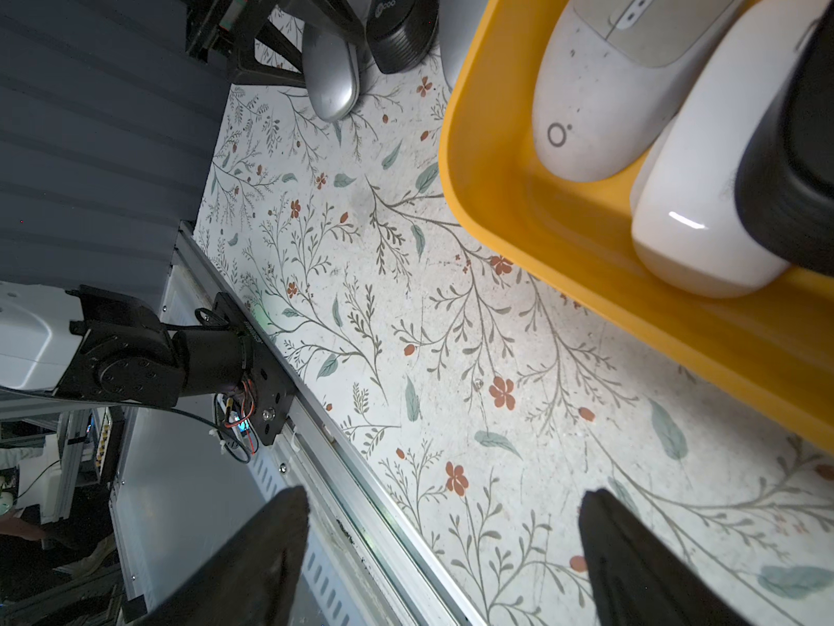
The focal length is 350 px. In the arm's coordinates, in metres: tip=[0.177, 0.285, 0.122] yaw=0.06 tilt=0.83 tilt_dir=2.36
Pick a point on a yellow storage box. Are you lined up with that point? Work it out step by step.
Yellow storage box: at (557, 239)
Spot straight below the gripper: (576, 432)
Error right in the picture ≈ -0.003 m
Error up in the picture ≈ 0.096 m
Picture right, in the arm's axes = (cos(yaw), sin(yaw)) = (cos(0.06), sin(0.06)) = (0.998, 0.060)
Picture up, in the arm's axes = (-sin(yaw), cos(yaw)) = (-0.060, 0.998)
Move = error right × picture right + error up × picture up = -0.003 × (0.998, 0.060) + 0.096 × (-0.060, 0.998) = (-0.009, 0.096) m
Target = tip + move = (0.177, 0.285) + (-0.009, 0.096) = (0.168, 0.381) m
Distance to move = √((-0.009)² + 0.096²) = 0.096 m
Lined up (within 0.02 m)? 0.096 ≥ 0.02, so no
